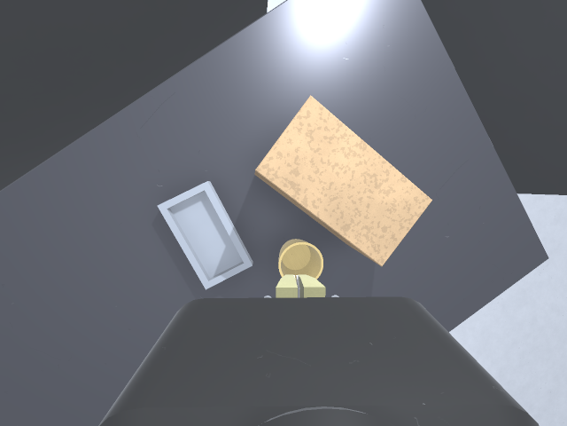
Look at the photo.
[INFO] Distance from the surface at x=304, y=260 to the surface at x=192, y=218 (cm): 15.7
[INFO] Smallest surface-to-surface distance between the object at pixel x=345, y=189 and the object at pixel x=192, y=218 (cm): 5.5
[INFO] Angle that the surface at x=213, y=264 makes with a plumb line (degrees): 90
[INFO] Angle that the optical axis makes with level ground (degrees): 81
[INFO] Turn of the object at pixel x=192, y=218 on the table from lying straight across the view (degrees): 64
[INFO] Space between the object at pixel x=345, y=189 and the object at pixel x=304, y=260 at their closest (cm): 2.6
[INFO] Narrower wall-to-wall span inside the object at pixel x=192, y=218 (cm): 5.0
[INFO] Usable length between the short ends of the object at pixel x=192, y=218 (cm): 10.3
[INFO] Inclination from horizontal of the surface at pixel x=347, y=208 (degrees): 0
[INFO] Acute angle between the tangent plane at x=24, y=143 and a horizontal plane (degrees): 90
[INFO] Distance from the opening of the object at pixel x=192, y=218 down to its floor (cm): 1.0
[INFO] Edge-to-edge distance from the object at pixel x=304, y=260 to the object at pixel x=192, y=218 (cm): 3.4
